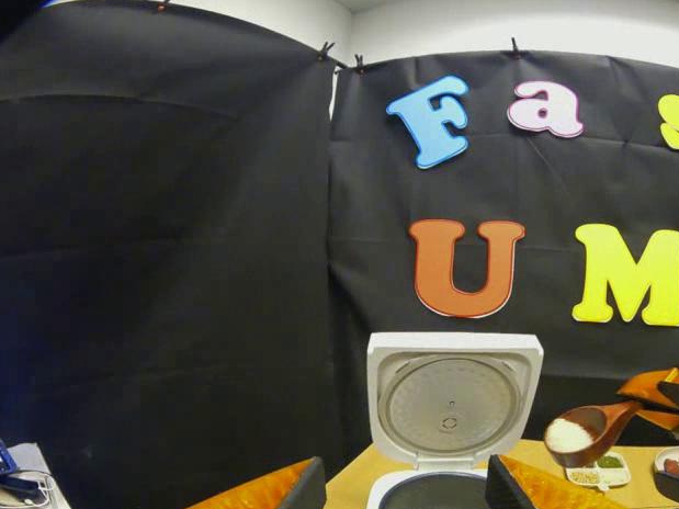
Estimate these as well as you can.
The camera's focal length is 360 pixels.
[request] Quick one: the spot at column 347, row 155 or the little white tray at column 597, row 473, which is farther out from the camera?
[reply] The spot at column 347, row 155.
[request] How far is it from the spot at column 347, row 155 over to the little white tray at column 597, row 473?
[reply] 1143 mm.
[request] Farther one, the spot at column 638, row 216 or the spot at column 624, row 489?
[reply] The spot at column 638, row 216.
[request] Find the depth of the spot at column 443, row 158.
[reply] 922 mm.
[request] depth of the spot at column 134, row 193
[reply] 620 mm.
[request] How far is the spot at column 580, row 143 from me, looking through this camera?
[reply] 732 mm.
[request] How far is the spot at column 661, row 260 from me, looking through this camera?
[reply] 593 mm.
[request] dist the spot at column 134, row 193 to the spot at column 580, row 143?
[reply] 1063 mm.
